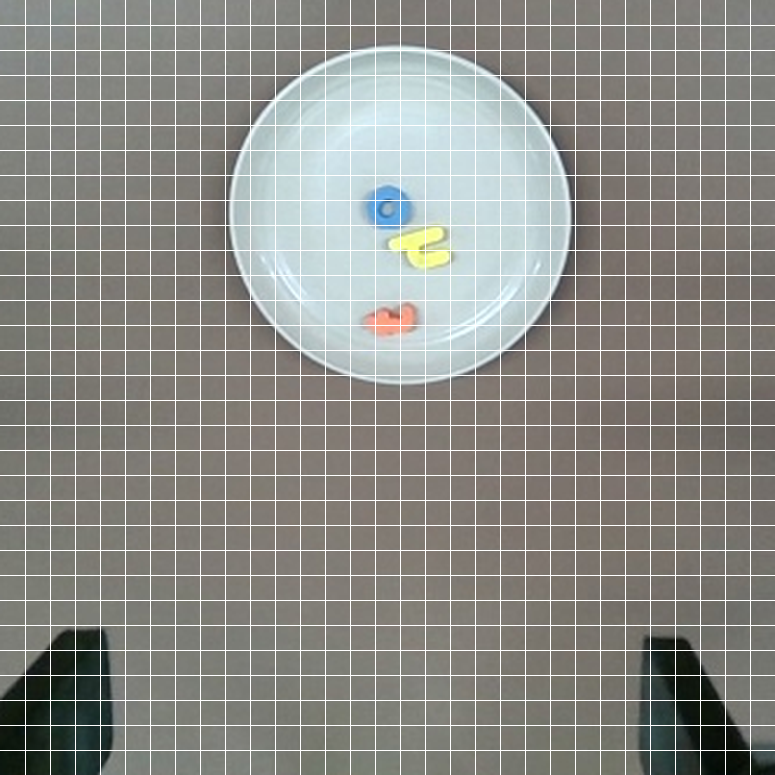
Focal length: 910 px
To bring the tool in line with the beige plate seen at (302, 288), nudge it left.
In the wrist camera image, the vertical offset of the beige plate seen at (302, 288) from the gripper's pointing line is four centimetres up.
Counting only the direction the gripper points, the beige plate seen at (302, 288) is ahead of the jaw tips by forty-one centimetres.
